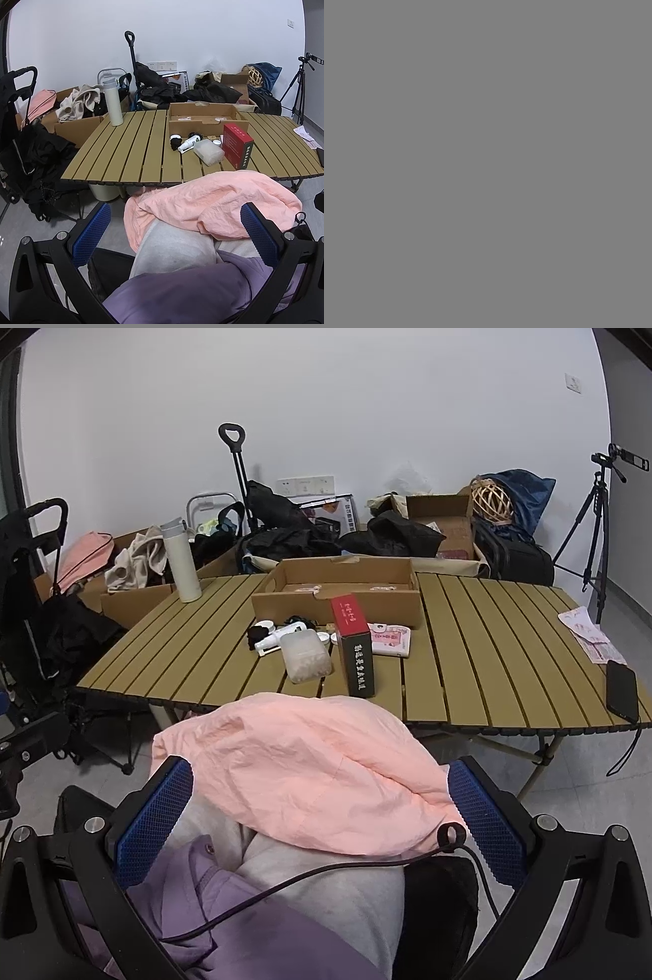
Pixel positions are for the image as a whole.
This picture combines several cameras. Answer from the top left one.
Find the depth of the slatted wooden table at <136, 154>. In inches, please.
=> Roughly 20.0 inches from the viewpoint.
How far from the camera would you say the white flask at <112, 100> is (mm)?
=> Looks like 621 millimetres.
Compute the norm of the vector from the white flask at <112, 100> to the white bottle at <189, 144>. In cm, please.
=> They're about 39.7 centimetres apart.
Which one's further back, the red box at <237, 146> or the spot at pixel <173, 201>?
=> The red box at <237, 146>.
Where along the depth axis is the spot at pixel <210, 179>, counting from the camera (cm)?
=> That's 29.7 centimetres.
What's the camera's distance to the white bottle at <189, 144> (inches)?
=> It's 19.6 inches away.
